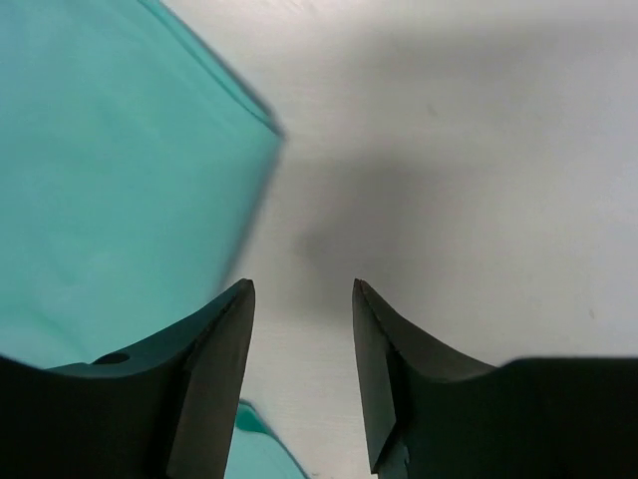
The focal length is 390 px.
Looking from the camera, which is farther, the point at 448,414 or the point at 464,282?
the point at 464,282

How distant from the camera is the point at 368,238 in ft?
0.613

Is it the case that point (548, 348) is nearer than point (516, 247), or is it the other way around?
point (516, 247)

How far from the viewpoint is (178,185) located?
18.2cm

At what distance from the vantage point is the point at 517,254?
183mm

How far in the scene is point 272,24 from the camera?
0.144m

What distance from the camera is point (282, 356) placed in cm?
23.6

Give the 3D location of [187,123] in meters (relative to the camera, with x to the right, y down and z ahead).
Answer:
(-0.056, -0.052, 0.167)

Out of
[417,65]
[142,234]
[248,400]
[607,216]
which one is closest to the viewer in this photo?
[417,65]

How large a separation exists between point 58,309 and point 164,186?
12.0cm

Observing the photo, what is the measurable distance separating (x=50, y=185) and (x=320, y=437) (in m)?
0.229

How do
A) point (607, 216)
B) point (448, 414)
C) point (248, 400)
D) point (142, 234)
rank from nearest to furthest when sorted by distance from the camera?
point (448, 414) → point (607, 216) → point (142, 234) → point (248, 400)

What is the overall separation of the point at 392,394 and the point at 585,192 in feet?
0.477

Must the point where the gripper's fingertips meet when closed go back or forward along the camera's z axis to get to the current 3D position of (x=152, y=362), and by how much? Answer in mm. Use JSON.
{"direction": "back", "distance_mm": 78}

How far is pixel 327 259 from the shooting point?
0.196m

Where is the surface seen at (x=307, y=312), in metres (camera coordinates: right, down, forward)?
(-0.007, 0.037, 0.215)

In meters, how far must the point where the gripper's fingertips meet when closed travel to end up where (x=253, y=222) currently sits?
0.054

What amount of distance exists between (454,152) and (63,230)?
0.197m

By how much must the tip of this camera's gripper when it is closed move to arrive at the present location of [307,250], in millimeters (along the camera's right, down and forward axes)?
(0, -14, 45)

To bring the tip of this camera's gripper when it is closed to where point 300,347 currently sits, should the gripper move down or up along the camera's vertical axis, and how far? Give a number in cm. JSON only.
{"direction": "down", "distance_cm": 4.4}

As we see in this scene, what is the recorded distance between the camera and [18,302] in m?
0.235

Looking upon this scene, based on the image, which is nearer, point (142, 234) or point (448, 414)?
point (448, 414)

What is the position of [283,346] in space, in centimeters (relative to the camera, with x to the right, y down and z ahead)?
(-2.1, 6.0, 23.1)

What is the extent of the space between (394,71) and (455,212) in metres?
0.067

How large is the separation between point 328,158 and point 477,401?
0.138 m

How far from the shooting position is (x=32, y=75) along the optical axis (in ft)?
0.534

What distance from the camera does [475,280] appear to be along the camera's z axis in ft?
0.634
